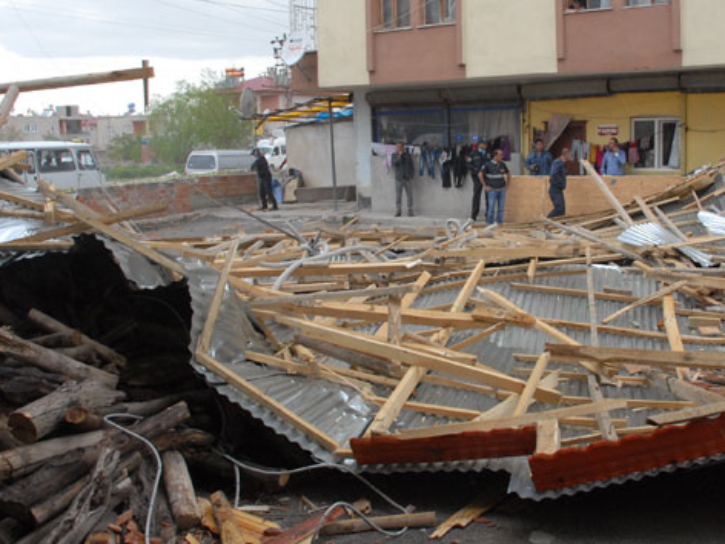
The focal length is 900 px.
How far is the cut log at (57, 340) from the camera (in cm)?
596.5
